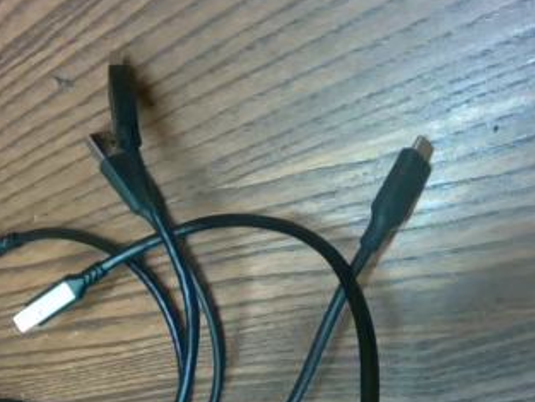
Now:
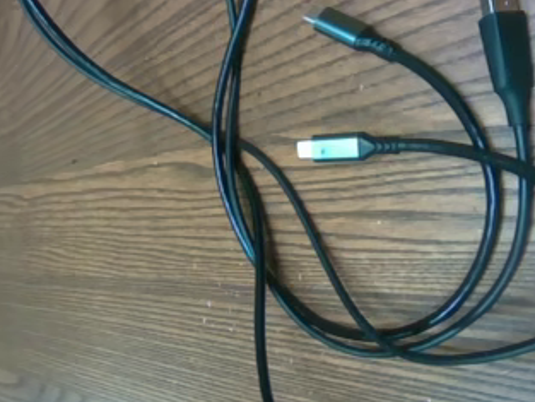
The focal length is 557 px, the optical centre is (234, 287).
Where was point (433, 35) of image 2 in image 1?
[79, 169]
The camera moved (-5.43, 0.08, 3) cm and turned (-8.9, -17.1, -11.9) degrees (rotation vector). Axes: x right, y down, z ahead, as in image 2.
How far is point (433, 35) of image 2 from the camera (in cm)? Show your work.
In image 1: (79, 169)
Lens distortion: small
With the camera's turn undone = (79, 169) rotated by (8.9, 17.1, 11.9) degrees = (282, 67)
Parallax in x = 282 - 433 = -151 px
Pixels from centre = 282 - 234 = 48 px
Depth = (focal length * move right - pixels from centre * move ahead) / parallax = (557 * (-5.43) - 48 * 3) / (-151) = (-3024.51 - 144) / (-151) = -3168.51 / (-151) = 21.0 cm
